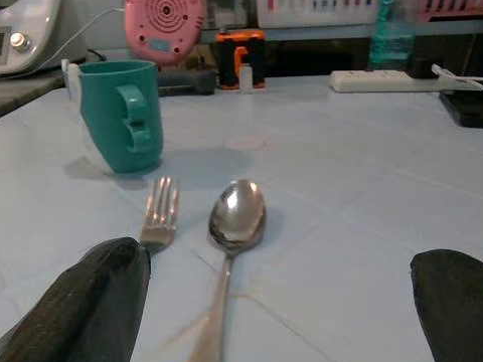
For a two-finger grasp, how wide is the silver fork?
=> 0.023 m
Estimate depth: the silver fork.
=> 0.300 m
